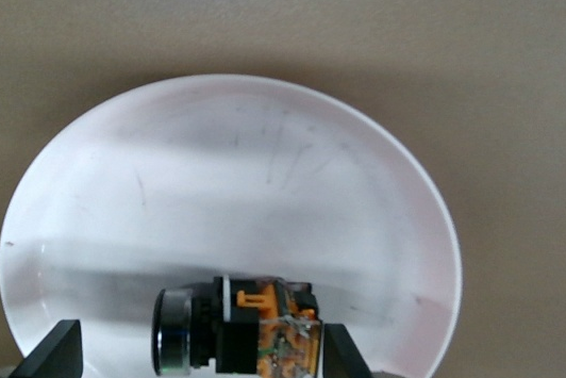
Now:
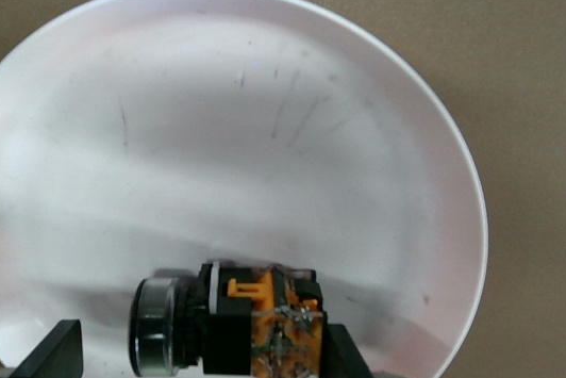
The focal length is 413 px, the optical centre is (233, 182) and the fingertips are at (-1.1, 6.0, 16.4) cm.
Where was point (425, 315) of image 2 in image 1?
[417, 313]
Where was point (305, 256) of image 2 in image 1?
[303, 270]
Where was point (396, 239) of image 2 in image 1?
[382, 251]
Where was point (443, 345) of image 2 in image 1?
[436, 339]
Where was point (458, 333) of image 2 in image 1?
[448, 328]
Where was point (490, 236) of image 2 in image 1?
[463, 244]
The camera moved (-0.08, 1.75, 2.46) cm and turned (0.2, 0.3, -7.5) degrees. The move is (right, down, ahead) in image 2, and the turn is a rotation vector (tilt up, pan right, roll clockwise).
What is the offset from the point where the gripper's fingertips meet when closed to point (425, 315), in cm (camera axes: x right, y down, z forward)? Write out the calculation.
Match in image 1: (417, 313)
Lens distortion: small
With the camera's turn undone = (417, 313) rotated by (-0.2, -0.3, 7.5) degrees = (396, 337)
Disparity in x = 396 - 425 = -29 px
Pixels from centre = 396 - 233 = 163 px
Depth = (focal length * move right - pixels from centre * move ahead) / disparity = (413 * (-0.08) - 163 * 2.46) / (-29) = (-33.04 - 400.98) / (-29) = -434.02 / (-29) = 15.0 cm
Right of the camera = (x - centre x) * depth / focal length = (425 - 233) * 15.0 / 413 = 7.0 cm
Down from the camera = (y - centre y) * depth / focal length = (315 - 182) * 15.0 / 413 = 4.8 cm
Offset = (right, down, depth) - fingertips = (7.0, 4.8, 15.0) - (-1.1, 6.0, 16.4) = (8.1, -1.2, -1.4) cm
Would the fingertips close on that exact spot? no
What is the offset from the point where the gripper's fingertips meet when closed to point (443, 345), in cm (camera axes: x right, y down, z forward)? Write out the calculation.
Match in image 1: (436, 339)
Lens distortion: small
With the camera's turn undone = (436, 339) rotated by (-0.2, -0.3, 7.5) degrees = (411, 365)
Disparity in x = 411 - 443 = -32 px
Pixels from centre = 411 - 233 = 178 px
Depth = (focal length * move right - pixels from centre * move ahead) / disparity = (413 * (-0.08) - 178 * 2.46) / (-32) = (-33.04 - 437.88) / (-32) = -470.92 / (-32) = 14.7 cm
Right of the camera = (x - centre x) * depth / focal length = (443 - 233) * 14.7 / 413 = 7.5 cm
Down from the camera = (y - centre y) * depth / focal length = (345 - 182) * 14.7 / 413 = 5.8 cm
Offset = (right, down, depth) - fingertips = (7.5, 5.8, 14.7) - (-1.1, 6.0, 16.4) = (8.6, -0.2, -1.7) cm
Would the fingertips close on that exact spot? no
